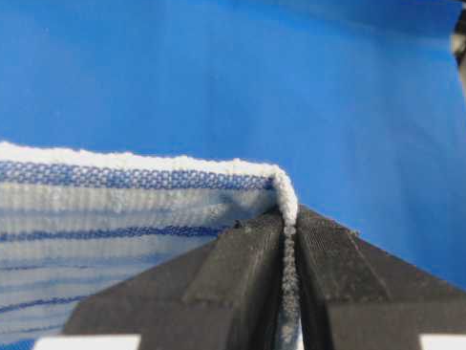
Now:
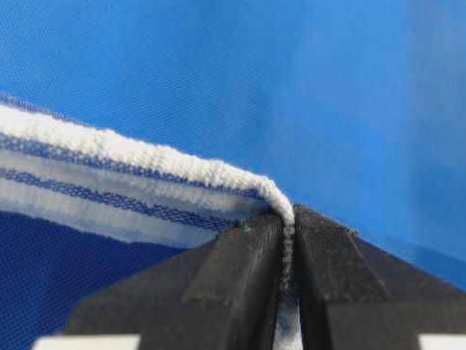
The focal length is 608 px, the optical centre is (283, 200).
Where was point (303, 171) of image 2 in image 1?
out of view
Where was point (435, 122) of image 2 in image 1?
hidden
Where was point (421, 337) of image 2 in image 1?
on the gripper
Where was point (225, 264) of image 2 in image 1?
on the gripper
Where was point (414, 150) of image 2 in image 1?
hidden
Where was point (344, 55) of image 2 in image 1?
hidden
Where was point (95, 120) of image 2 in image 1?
out of view
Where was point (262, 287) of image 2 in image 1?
on the gripper
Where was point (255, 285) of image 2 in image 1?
on the gripper
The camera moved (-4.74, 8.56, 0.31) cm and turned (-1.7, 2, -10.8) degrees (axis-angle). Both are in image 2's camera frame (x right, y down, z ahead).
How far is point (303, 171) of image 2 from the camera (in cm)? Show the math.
In image 1: out of view, so can't triangulate
Estimated depth ≈ 29.1 cm
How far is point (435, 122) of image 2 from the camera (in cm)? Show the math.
In image 1: hidden, so can't triangulate
Estimated depth ≈ 35.1 cm
